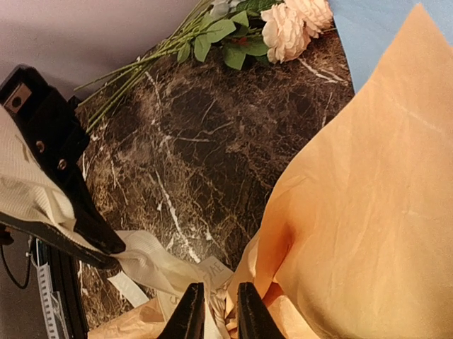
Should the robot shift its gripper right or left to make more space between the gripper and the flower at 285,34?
left
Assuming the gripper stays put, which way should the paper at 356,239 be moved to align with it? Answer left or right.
left
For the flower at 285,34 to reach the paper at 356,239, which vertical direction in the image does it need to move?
down
